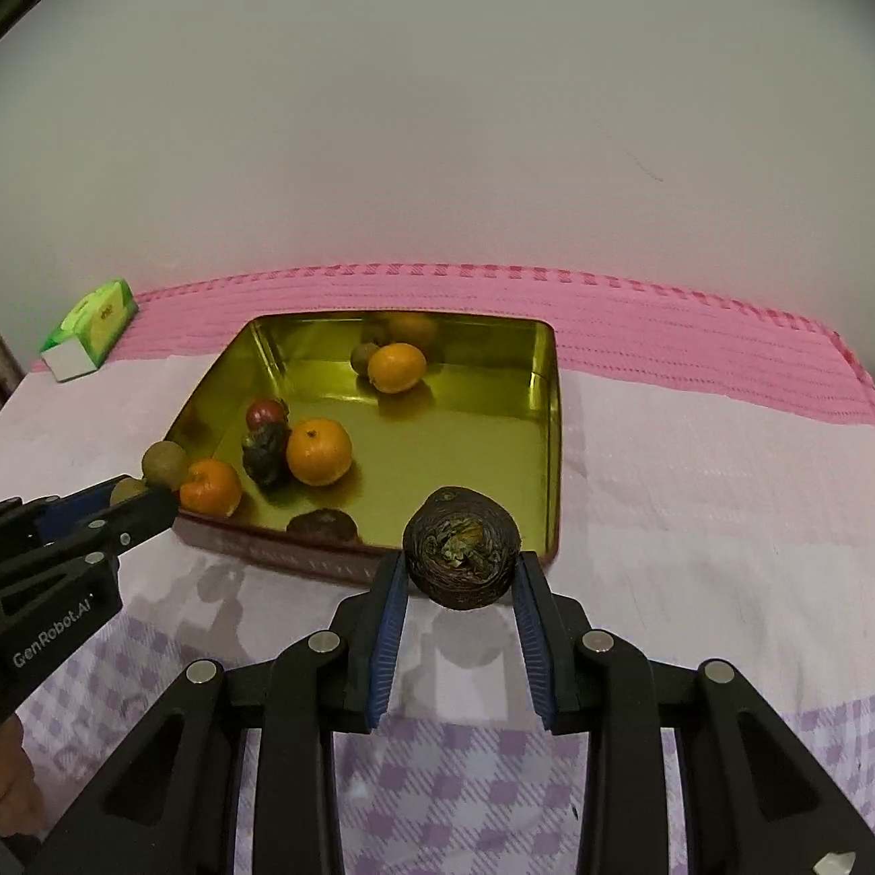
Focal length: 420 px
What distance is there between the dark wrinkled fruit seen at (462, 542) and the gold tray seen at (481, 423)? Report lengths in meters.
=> 0.172
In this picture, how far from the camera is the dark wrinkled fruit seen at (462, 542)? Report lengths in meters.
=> 0.111
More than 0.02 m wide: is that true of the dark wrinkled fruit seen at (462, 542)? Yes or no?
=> yes
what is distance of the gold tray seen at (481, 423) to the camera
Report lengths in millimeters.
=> 276
